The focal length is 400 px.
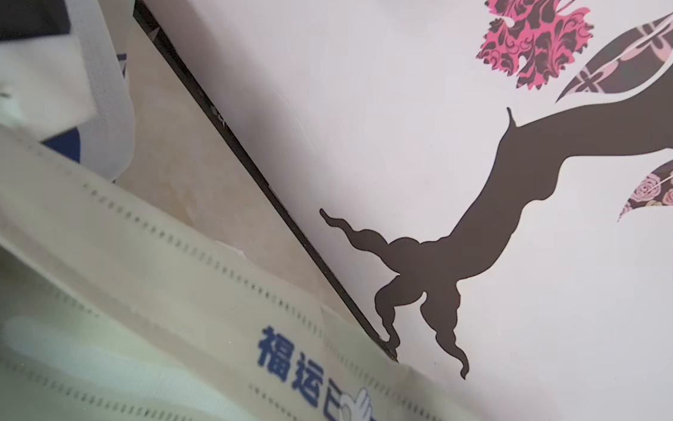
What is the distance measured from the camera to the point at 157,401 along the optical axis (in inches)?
3.98

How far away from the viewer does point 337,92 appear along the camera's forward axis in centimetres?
45.3

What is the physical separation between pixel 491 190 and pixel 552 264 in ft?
0.287

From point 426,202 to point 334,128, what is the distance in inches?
5.15

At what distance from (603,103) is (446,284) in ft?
0.707

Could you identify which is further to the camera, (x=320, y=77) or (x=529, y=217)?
(x=320, y=77)

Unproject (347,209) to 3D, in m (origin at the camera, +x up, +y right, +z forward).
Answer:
(0.000, 0.013, 0.487)

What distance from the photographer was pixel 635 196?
33.2 cm

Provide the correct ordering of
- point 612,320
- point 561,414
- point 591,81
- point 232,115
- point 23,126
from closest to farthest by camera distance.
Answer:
point 23,126 → point 591,81 → point 612,320 → point 561,414 → point 232,115

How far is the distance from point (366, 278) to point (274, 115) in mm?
220

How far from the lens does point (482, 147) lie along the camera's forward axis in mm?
387

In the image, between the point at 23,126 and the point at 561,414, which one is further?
the point at 561,414

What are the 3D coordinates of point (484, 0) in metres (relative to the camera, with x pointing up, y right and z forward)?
(0.162, 0.123, 0.352)

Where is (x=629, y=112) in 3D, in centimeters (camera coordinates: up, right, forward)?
(6.9, 22.7, 32.0)

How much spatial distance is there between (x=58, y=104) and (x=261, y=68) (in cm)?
42.7

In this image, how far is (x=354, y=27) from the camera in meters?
0.422

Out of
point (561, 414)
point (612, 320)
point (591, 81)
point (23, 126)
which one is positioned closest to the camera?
point (23, 126)

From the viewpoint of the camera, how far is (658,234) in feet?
1.085

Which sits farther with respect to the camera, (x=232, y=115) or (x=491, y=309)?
(x=232, y=115)

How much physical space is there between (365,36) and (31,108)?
36.9cm

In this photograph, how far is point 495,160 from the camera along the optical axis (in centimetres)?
38.3

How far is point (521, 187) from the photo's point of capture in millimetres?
378

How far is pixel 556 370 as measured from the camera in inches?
16.03
